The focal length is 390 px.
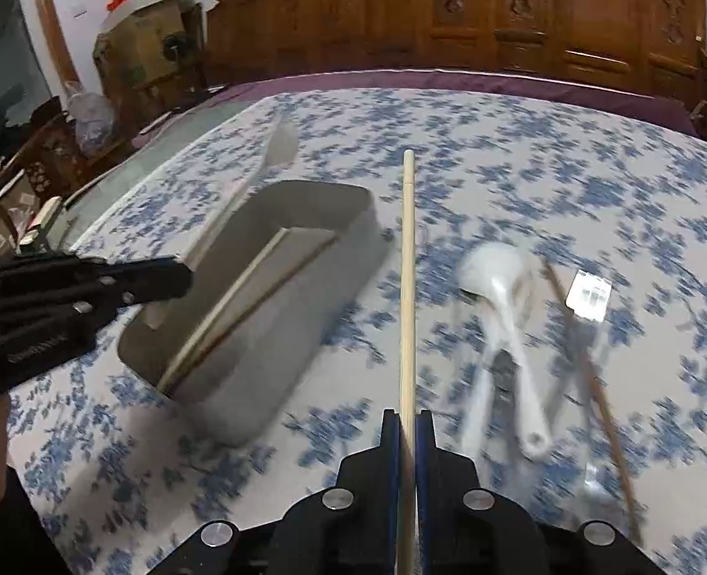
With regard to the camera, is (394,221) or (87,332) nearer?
(87,332)

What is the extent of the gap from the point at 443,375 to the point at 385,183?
243 millimetres

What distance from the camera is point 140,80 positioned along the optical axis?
5.006 feet

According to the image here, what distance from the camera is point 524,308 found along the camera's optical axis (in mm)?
251

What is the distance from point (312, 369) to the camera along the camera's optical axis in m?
0.256

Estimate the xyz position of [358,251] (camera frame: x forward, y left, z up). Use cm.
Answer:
(28.1, -0.4, 2.6)

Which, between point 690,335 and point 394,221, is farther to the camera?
point 394,221

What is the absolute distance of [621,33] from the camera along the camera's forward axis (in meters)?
0.761

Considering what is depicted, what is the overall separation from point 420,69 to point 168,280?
1.254 m

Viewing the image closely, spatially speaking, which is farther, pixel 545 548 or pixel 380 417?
pixel 380 417

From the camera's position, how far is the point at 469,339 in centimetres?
24.4

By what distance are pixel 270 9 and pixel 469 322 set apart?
1769mm

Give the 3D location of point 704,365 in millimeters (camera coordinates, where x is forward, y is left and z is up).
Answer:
(179, -236, -47)

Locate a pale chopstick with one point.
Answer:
[407, 280]

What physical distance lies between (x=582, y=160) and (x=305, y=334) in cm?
36.7

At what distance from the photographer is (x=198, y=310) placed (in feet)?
1.021

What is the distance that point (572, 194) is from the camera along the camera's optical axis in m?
0.335

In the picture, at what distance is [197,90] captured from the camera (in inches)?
68.13
